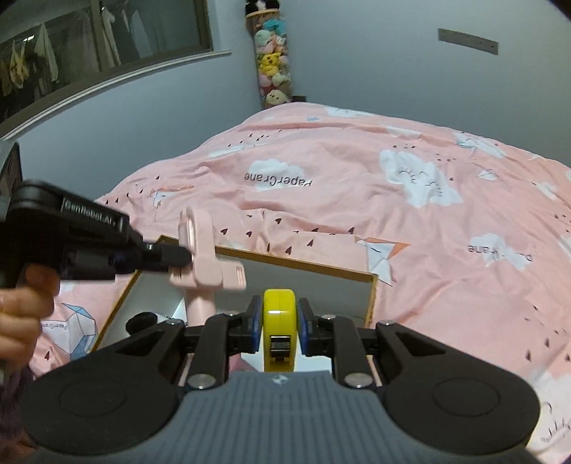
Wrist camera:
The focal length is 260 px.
How far into the scene is point (372, 298), counting from the camera (mm)?
248 mm.

Depth reading at point (218, 109) (mm)?
1816 mm.

please estimate depth for point (96, 132)
Answer in mm.
1160 mm.

What is the distance between the camera and point (292, 139) (mm)?
723 mm.

Point (89, 108) farther than point (459, 226) by (mm)?
575 mm.

Given 80 mm, is point (177, 443) nearer the camera than that? Return a boolean.
True

